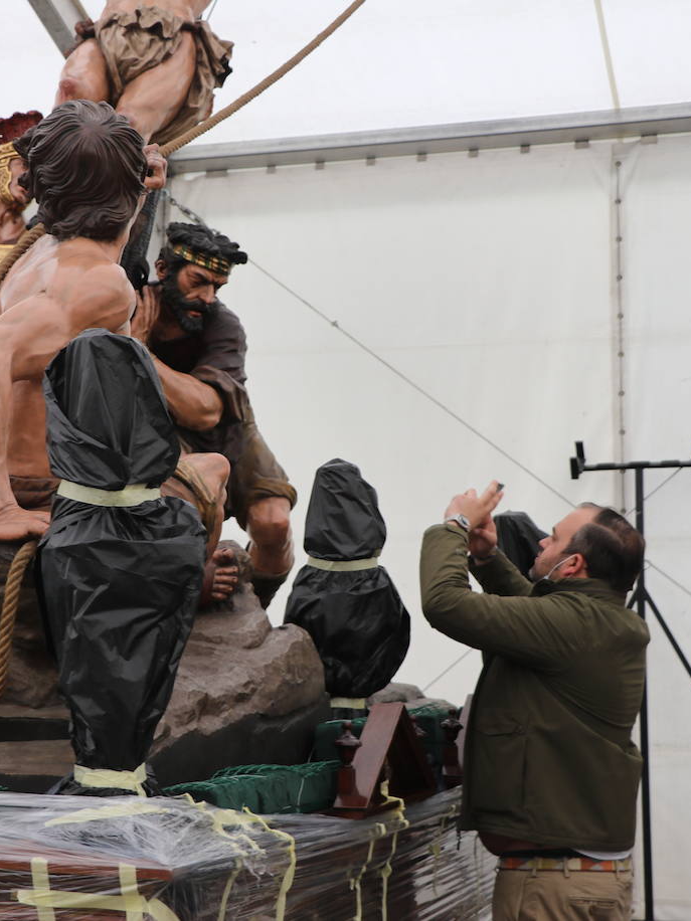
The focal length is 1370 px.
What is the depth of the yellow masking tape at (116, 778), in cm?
214.1
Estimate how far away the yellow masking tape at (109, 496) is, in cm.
217.6
